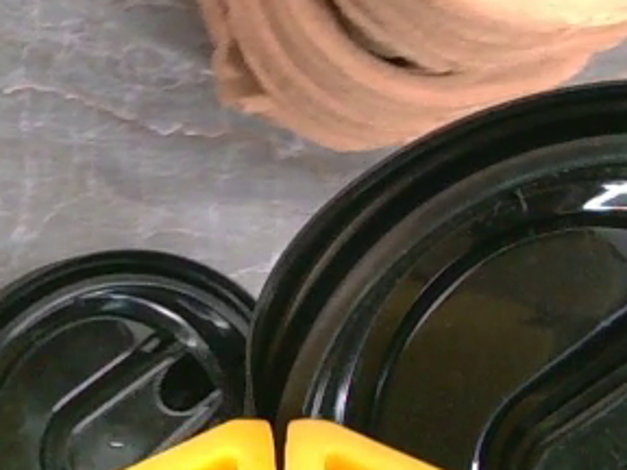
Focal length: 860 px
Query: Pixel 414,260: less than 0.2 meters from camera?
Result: Yes
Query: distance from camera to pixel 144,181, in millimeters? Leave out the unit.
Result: 262
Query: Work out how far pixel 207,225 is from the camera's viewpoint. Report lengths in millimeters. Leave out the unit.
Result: 270
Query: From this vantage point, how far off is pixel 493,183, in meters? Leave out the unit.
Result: 0.093
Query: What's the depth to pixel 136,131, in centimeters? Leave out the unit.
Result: 26.3
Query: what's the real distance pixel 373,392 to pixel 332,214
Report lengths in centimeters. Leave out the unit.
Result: 2.8
